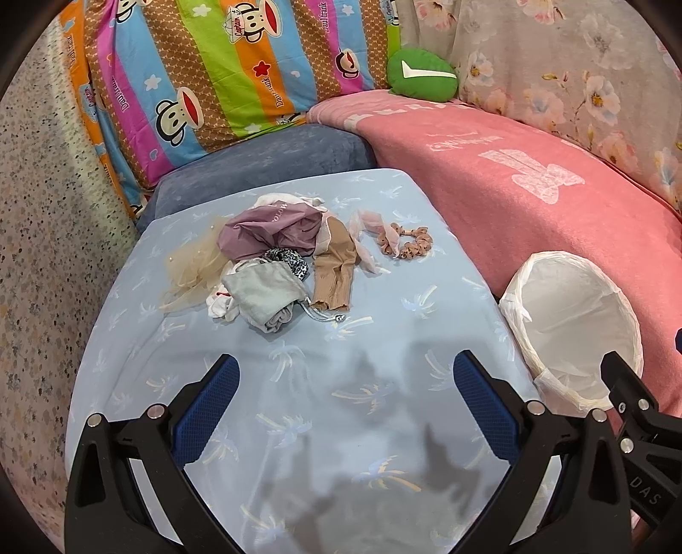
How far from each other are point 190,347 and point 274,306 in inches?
5.44

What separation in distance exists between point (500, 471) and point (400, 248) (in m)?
0.309

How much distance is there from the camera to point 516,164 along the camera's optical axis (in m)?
0.460

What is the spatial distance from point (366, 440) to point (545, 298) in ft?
1.248

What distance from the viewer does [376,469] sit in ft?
0.597

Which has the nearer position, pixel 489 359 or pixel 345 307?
pixel 489 359

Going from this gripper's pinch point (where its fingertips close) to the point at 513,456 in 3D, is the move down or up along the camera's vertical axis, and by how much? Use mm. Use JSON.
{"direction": "down", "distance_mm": 20}

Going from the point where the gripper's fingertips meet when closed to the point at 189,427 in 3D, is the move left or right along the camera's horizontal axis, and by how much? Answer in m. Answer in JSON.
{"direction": "left", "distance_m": 0.051}

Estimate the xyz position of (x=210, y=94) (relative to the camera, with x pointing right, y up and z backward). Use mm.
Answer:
(-494, 669, -680)

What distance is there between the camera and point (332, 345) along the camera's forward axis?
0.273 metres

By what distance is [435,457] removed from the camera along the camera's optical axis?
182 mm

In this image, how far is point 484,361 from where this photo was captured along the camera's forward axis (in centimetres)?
23.7

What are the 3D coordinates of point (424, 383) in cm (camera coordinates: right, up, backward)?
(7.5, -10.2, -23.4)

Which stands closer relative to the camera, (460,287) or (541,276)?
(460,287)

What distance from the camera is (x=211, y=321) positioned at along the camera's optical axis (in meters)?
0.310

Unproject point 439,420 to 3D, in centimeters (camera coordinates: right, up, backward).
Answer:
(8.5, -13.1, -20.5)

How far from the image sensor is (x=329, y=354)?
0.267 metres

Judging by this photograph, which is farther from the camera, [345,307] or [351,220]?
[351,220]

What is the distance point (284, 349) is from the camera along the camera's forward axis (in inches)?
10.81

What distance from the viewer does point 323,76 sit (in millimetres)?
862

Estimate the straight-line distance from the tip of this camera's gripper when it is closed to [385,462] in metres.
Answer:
0.140

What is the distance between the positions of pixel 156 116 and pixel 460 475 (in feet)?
3.798

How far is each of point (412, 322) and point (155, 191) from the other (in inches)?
40.14

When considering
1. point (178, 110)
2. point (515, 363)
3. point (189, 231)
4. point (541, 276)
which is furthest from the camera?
point (178, 110)

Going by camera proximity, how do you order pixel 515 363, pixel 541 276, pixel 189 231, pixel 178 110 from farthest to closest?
pixel 178 110
pixel 189 231
pixel 541 276
pixel 515 363

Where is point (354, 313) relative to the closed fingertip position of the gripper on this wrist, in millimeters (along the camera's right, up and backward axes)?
(8, -5, -169)

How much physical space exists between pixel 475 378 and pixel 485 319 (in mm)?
213
